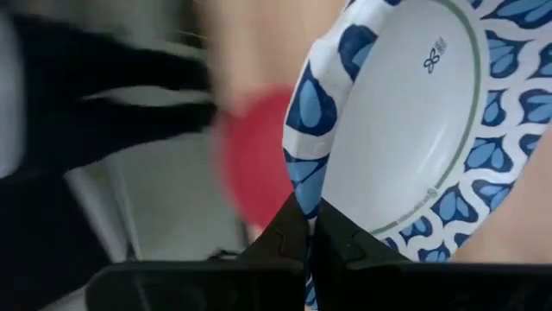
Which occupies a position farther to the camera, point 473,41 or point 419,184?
point 419,184

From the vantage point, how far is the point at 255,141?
12.28 inches

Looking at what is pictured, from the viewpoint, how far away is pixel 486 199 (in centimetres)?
16.0

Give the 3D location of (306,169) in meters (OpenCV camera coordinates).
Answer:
(0.007, 0.003, 0.076)

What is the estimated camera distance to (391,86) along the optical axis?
137 millimetres

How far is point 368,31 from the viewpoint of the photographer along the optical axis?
64mm

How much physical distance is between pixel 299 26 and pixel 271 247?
31.0cm

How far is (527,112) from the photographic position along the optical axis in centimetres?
14.9

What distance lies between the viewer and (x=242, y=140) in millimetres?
303

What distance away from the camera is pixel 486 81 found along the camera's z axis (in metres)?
0.151

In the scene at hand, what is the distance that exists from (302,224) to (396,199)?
107 millimetres

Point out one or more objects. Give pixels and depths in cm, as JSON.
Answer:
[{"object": "blue-and-white patterned bowl", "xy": [405, 121], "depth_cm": 15.2}]

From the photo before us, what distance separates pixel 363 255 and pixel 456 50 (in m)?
0.130

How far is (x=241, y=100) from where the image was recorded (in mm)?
372

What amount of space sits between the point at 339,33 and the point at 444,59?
105 millimetres

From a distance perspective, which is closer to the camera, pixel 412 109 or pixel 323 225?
pixel 323 225

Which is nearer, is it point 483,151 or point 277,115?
point 483,151

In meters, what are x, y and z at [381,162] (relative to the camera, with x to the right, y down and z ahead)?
(0.056, 0.003, 0.155)
